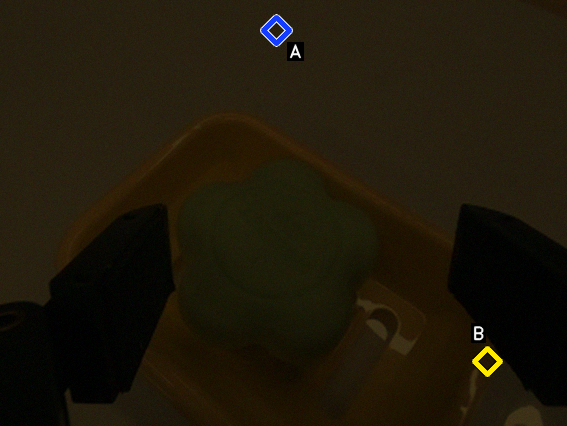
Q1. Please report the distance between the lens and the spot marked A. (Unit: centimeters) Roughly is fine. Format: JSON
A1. {"answer_cm": 24}

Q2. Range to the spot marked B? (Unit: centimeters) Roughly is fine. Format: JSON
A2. {"answer_cm": 12}

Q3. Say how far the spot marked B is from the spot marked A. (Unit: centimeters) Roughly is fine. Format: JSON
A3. {"answer_cm": 20}

